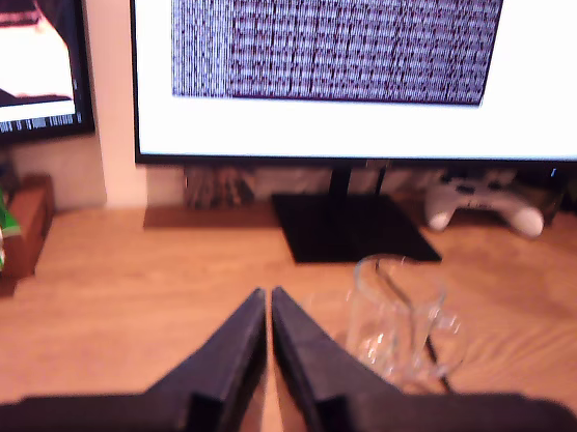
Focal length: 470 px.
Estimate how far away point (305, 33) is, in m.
0.47
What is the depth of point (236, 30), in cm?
46.3
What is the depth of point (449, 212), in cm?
65.2
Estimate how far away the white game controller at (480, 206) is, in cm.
63.6
